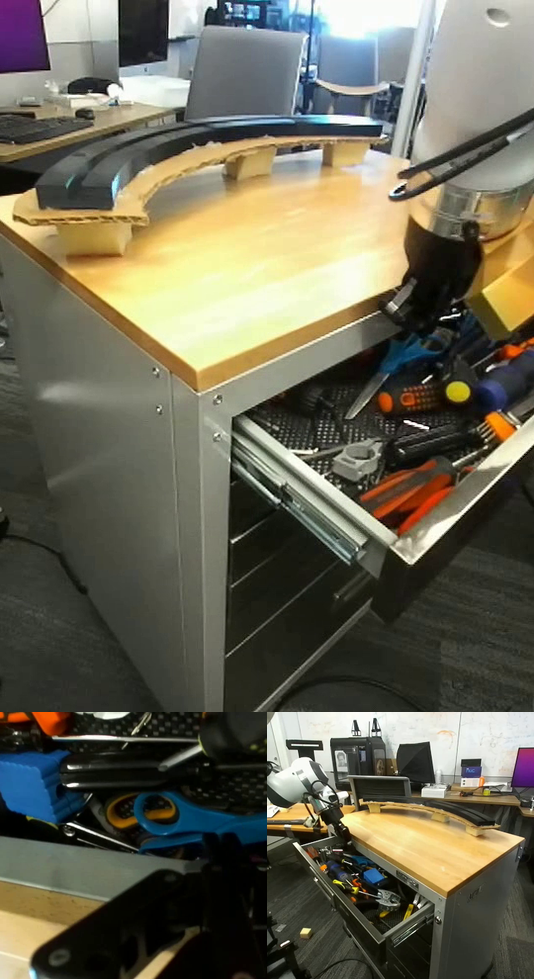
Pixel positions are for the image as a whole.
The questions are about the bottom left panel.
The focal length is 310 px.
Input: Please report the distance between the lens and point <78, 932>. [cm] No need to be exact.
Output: 9 centimetres.
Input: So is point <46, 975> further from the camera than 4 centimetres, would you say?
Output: Yes.
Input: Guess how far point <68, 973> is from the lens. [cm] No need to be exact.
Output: 8 centimetres.
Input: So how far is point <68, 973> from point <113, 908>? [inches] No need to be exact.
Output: 1 inch.
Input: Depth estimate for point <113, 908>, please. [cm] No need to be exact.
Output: 10 centimetres.
